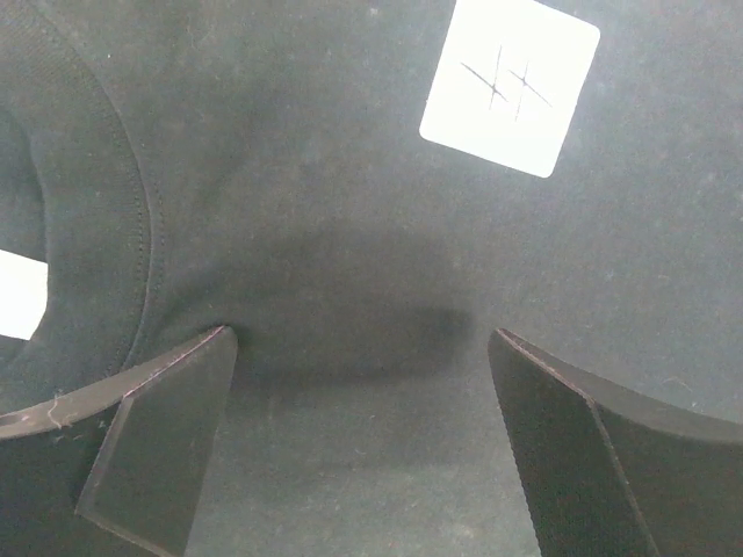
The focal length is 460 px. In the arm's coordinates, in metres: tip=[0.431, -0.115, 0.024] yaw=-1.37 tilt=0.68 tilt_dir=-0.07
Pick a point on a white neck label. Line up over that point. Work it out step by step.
White neck label: pixel (24, 290)
Spot straight below the gripper: (352, 328)
Error right in the image ≈ -0.101 m
Error up in the image ≈ 0.017 m
Image right, in the arm's axes = (cos(yaw), sin(yaw)) = (cos(-1.37), sin(-1.37)) = (0.199, -0.980)
Image up, in the arm's axes = (-sin(yaw), cos(yaw)) = (0.980, 0.199)
Move = error right · image right + error up · image up = -0.101 · (0.199, -0.980) + 0.017 · (0.980, 0.199) = (-0.003, 0.102) m
Target = tip + move = (0.431, -0.115) + (-0.003, 0.102) = (0.428, -0.013) m
Length of the move = √((-0.003)² + 0.102²) = 0.102 m
Lined up before moving (within 0.02 m)? 0.102 ≥ 0.02, so no
